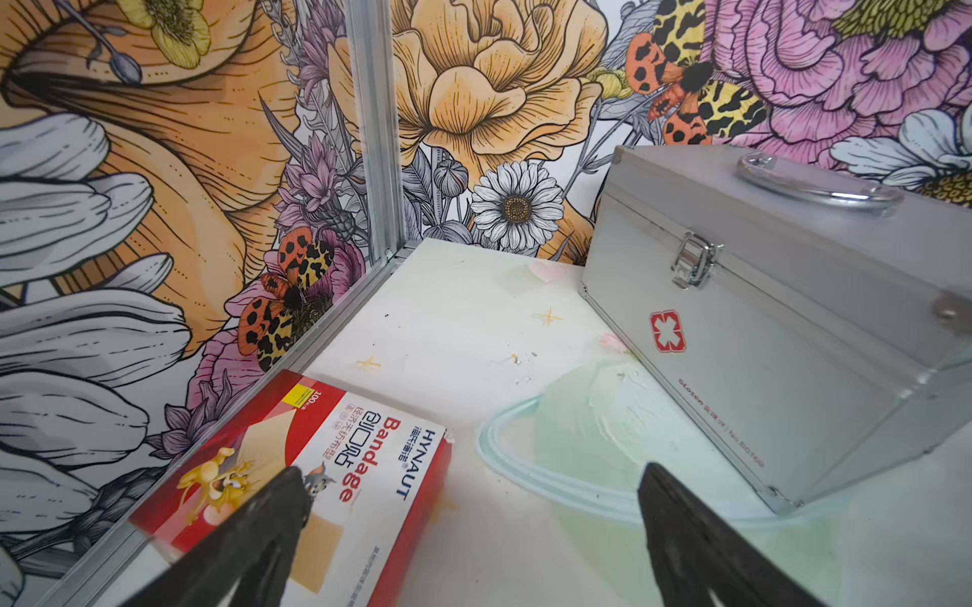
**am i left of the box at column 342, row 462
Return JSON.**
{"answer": false}

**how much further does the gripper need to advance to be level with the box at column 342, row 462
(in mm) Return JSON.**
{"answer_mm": 70}

